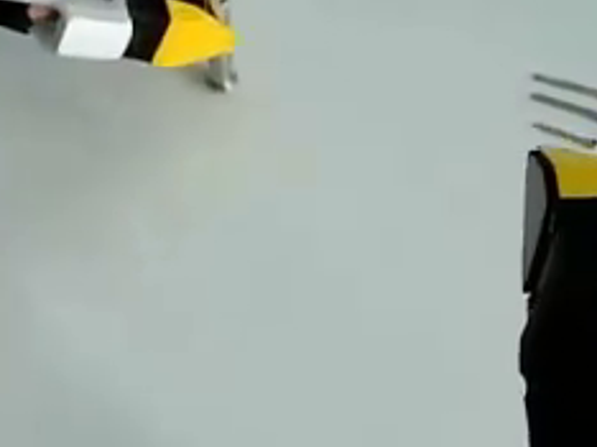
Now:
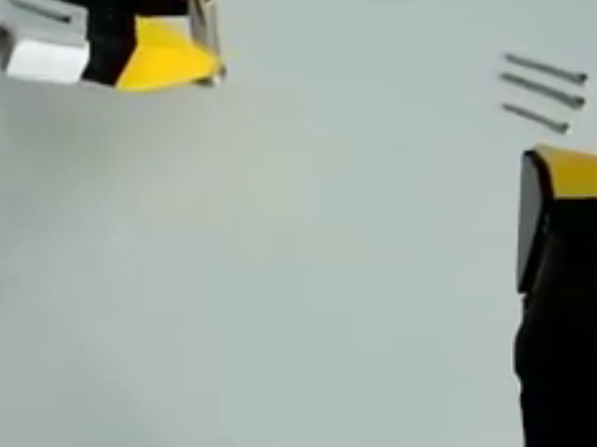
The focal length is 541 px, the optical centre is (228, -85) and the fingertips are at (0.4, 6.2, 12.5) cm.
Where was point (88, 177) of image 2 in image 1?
[108, 188]
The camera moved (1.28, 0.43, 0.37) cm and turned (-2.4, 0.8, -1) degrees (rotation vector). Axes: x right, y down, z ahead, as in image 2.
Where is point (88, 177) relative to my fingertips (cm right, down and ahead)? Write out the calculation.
In image 1: (108, 188)
Lens distortion: too large to triangulate
Depth: about 22.5 cm
Right of the camera: about -6.5 cm
Down from the camera: about 12.2 cm
From the fingertips = (right, down, depth) - fingertips = (-6.5, 12.2, 22.5) - (0.4, 6.2, 12.5) = (-6.9, 6.0, 10.0) cm
Would closing now pinch that exact spot? no
